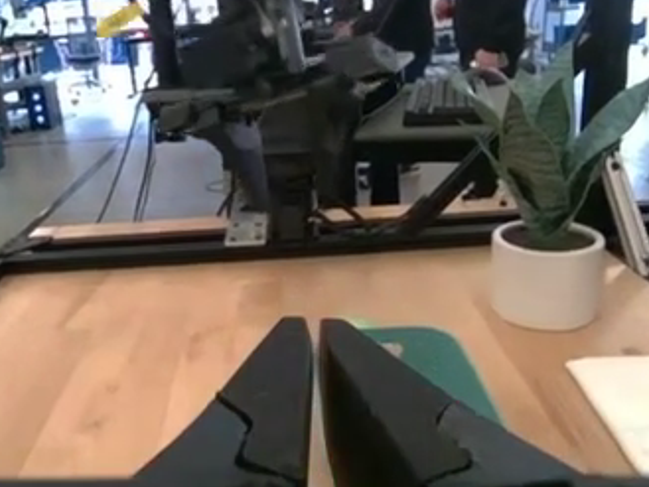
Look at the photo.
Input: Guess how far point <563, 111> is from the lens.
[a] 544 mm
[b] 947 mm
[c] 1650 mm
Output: a
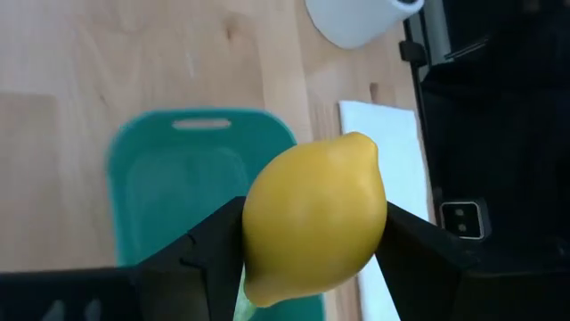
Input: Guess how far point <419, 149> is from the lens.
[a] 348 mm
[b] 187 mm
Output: a
